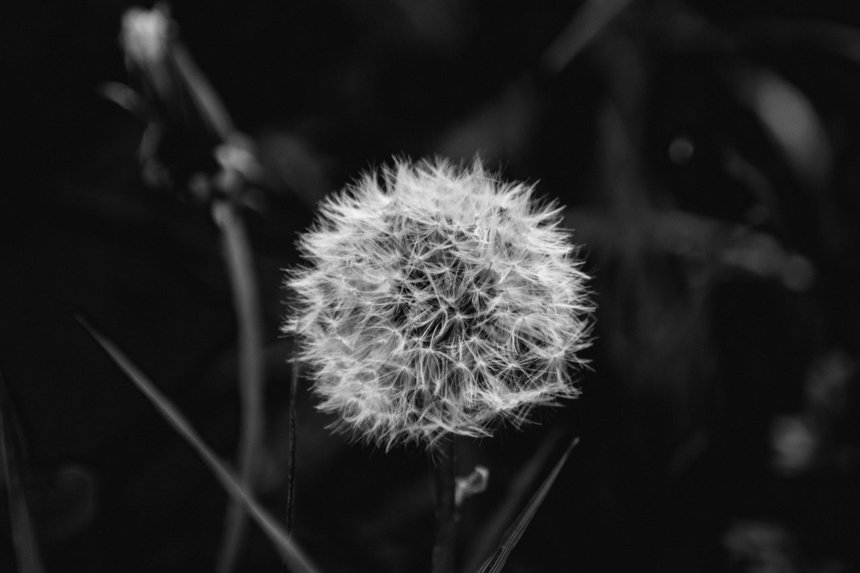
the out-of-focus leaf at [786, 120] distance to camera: 17.5cm
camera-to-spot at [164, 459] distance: 19.0cm
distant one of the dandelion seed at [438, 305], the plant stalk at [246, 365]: the plant stalk
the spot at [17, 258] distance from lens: 19.7cm
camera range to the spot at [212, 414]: 19.6cm
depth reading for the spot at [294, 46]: 21.1cm
